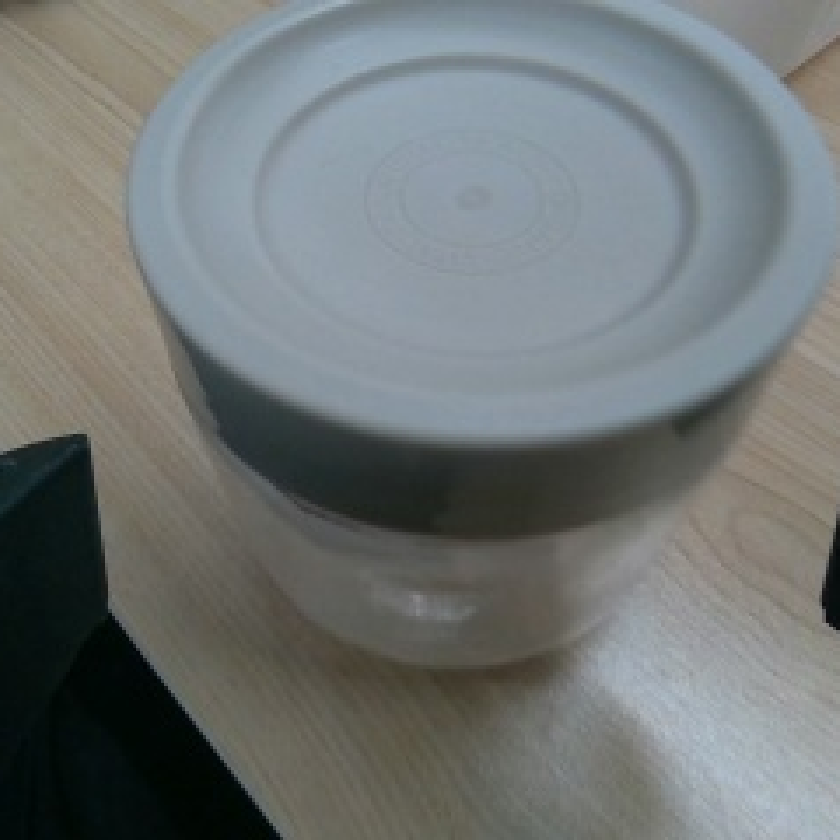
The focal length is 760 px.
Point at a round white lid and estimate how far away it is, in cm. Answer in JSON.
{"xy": [484, 201], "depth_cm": 9.2}
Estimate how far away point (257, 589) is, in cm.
15.0
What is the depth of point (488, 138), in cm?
9.8
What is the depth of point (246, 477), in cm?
9.1
